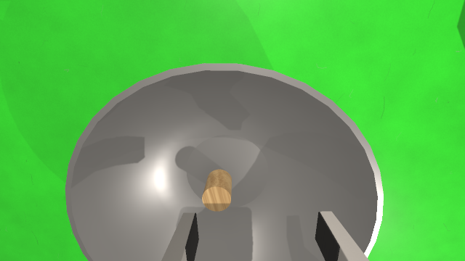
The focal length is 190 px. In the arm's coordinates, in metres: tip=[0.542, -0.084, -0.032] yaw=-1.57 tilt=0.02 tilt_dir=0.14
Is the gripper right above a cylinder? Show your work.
Cylinder: at (217, 191)
Spot straight below the gripper: (250, 175)
Gap right in the picture ≈ -0.025 m
Gap up in the picture ≈ 0.003 m
Picture right, in the arm's axes = (cos(yaw), sin(yaw)) = (cos(-1.57), sin(-1.57)) = (0.001, -1.000)
Picture up, in the arm's axes = (-sin(yaw), cos(yaw)) = (1.000, 0.001)
Move = gap right × picture right + gap up × picture up = -0.025 × (0.001, -1.000) + 0.003 × (1.000, 0.001) = (0.003, 0.025) m
Goal = tip + move = (0.542, -0.084) + (0.003, 0.025) = (0.545, -0.059) m
Distance to move = √(0.003² + 0.025²) = 0.025 m
Lined up (within 0.02 m)? 0.025 ≥ 0.02, so no
